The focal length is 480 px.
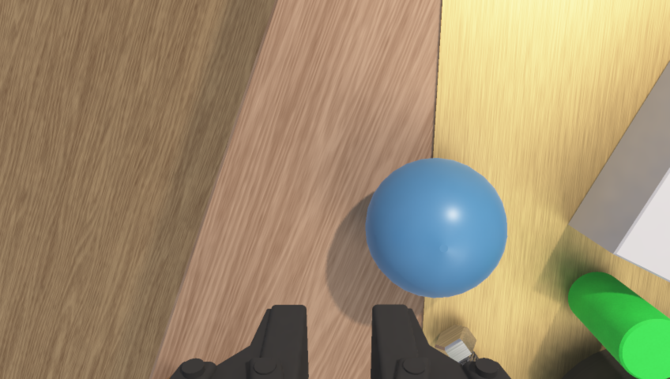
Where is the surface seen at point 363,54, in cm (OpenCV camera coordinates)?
(1.5, -7.1, 25.4)

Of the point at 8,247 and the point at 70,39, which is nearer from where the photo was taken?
the point at 70,39

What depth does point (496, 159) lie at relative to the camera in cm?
25.6

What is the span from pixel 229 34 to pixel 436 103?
1012mm

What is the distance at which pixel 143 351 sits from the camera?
4.399 ft

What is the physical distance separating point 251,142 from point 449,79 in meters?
0.112

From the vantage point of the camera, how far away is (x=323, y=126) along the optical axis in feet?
0.861

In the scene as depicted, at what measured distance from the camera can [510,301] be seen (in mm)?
270

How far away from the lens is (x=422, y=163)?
0.220 m

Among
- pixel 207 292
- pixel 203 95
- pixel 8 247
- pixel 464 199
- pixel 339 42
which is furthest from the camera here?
pixel 8 247

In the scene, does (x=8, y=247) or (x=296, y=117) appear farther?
(x=8, y=247)

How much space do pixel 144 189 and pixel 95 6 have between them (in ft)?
1.516

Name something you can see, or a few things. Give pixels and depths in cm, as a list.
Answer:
- cylinder (623, 324): 21.2 cm
- ball (436, 227): 19.9 cm

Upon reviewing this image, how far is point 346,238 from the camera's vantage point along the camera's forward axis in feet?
0.897

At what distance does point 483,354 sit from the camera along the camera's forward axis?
27.7 centimetres

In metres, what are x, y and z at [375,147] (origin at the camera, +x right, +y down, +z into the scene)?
(0.022, -0.023, 0.262)

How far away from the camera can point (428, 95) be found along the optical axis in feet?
0.836

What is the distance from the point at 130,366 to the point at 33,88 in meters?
0.794
